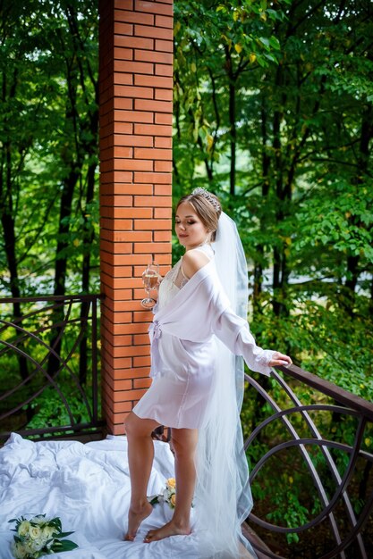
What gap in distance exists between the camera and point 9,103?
5359 mm

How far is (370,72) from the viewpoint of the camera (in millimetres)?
5617

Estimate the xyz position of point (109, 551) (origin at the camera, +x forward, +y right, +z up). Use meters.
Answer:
(2.33, -0.35, -1.25)

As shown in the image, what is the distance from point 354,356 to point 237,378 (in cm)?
353

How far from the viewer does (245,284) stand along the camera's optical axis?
8.13ft

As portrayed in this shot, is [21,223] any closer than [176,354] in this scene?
No

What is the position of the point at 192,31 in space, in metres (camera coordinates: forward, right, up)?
(3.69, 0.05, 1.81)

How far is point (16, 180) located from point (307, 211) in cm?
397

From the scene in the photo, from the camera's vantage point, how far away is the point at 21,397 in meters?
6.72

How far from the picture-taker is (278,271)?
6.84 m

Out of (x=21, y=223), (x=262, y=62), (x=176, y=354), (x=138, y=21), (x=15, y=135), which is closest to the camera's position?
(x=176, y=354)

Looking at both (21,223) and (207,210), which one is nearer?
(207,210)

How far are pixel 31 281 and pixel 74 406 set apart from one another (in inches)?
106

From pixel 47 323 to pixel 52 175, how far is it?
194 centimetres

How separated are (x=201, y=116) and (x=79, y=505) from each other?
295 centimetres

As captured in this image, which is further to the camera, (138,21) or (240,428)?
(138,21)

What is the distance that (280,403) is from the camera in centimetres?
705

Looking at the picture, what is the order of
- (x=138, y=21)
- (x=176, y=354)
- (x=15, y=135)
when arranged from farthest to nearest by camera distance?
(x=15, y=135) → (x=138, y=21) → (x=176, y=354)

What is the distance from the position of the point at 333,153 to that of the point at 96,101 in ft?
9.75

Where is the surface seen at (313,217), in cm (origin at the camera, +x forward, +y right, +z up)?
(507, 127, 62)

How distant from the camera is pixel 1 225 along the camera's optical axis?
7441 mm

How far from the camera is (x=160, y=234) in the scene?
3330mm

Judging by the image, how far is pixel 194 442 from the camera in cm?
238
